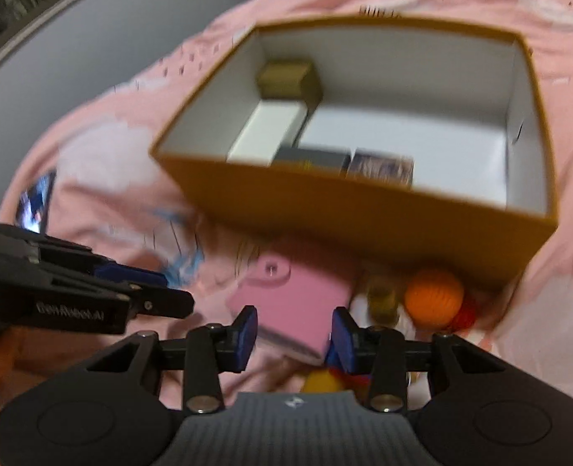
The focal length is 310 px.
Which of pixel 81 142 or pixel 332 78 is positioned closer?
pixel 81 142

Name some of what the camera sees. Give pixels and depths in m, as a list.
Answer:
- picture card pack (380, 167): 0.271 m
- orange box (368, 217): 0.193 m
- white box (268, 134): 0.333 m
- small jar (380, 296): 0.167 m
- orange ball (435, 298): 0.185 m
- tan box (289, 77): 0.328 m

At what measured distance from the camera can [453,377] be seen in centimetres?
6.0

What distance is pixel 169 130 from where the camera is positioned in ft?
0.844

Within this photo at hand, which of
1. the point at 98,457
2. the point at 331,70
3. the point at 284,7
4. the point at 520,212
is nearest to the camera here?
the point at 98,457

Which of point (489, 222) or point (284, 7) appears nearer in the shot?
point (489, 222)

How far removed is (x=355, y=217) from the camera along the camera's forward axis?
0.655ft

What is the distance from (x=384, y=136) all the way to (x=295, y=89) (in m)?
0.113

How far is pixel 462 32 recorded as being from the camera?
220 millimetres

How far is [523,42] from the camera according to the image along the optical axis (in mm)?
175

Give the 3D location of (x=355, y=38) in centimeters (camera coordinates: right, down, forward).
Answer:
(7.2, -21.0, 28.5)

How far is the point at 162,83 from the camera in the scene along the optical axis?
1.580 feet

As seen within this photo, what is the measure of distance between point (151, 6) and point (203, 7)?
37.9 centimetres

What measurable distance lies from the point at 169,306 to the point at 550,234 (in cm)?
22.2

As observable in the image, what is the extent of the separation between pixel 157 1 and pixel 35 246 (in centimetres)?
170.2

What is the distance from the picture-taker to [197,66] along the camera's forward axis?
52.8cm

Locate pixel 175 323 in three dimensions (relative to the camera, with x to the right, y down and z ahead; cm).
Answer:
(-9.4, 7.6, 24.5)

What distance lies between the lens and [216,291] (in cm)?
28.6
